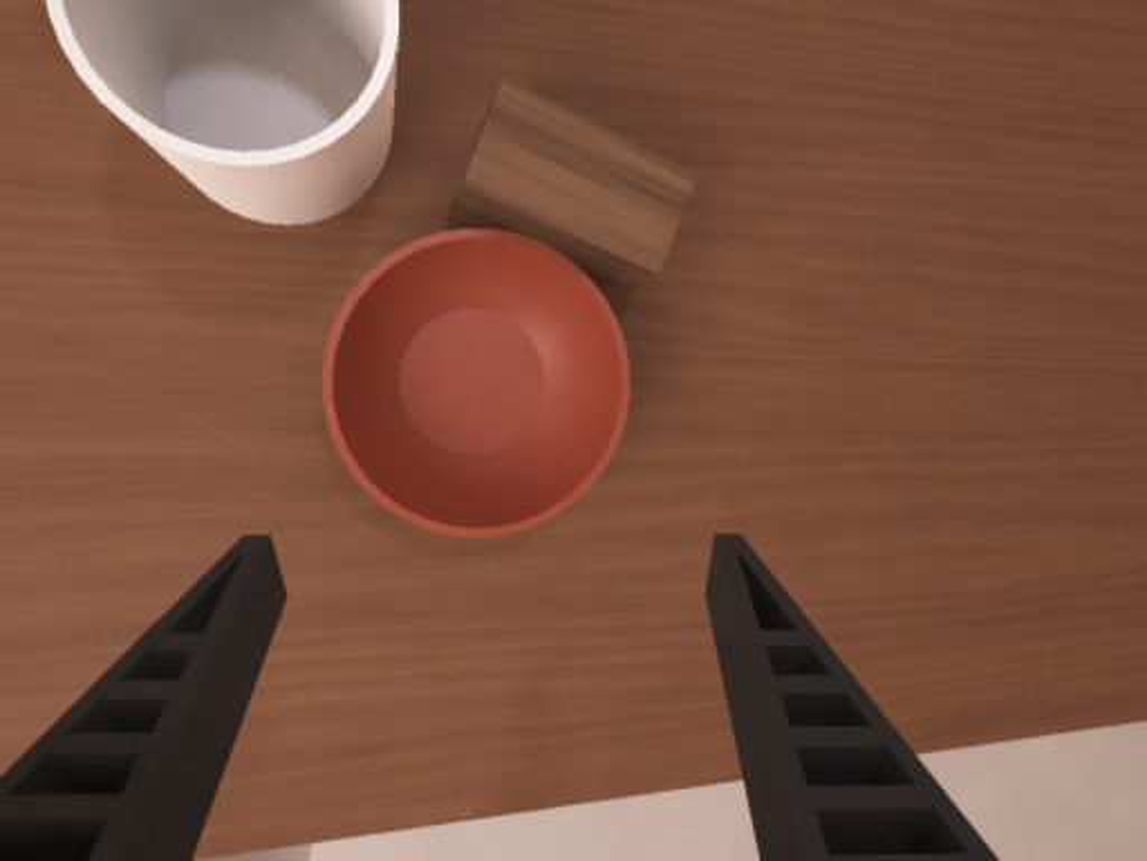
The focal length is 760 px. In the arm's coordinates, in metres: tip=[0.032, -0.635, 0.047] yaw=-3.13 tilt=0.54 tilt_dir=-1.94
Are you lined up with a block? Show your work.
Block: pixel (572, 187)
Going straight down, the gripper lands at: (437, 456)
Error right in the picture: about 0.038 m
Error up in the picture: about 0.087 m
Picture right, in the arm's axes = (cos(yaw), sin(yaw)) = (cos(-3.13), sin(-3.13)) = (-1.000, -0.012)
Picture up, in the arm's axes = (-sin(yaw), cos(yaw)) = (0.012, -1.000)
Move = error right * picture right + error up * picture up = 0.038 * (-1.000, -0.012) + 0.087 * (0.012, -1.000) = (-0.037, -0.087) m
New position = tip + move = (0.032, -0.635) + (-0.037, -0.087) = (-0.005, -0.722) m
Length of the move = sqrt((-0.037)^2 + (-0.087)^2) = 0.095 m
Lined up (within 0.02 m)? 0.095 >= 0.02, so no
